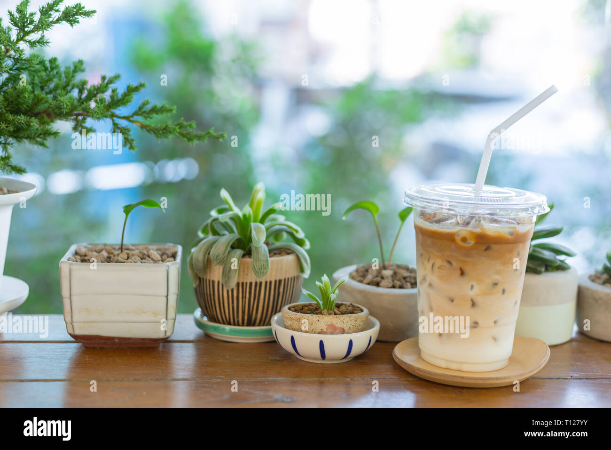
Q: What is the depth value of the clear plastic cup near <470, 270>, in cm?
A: 57.5 centimetres
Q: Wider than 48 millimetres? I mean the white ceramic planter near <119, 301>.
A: Yes
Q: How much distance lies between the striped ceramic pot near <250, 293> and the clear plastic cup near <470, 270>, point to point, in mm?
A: 175 millimetres
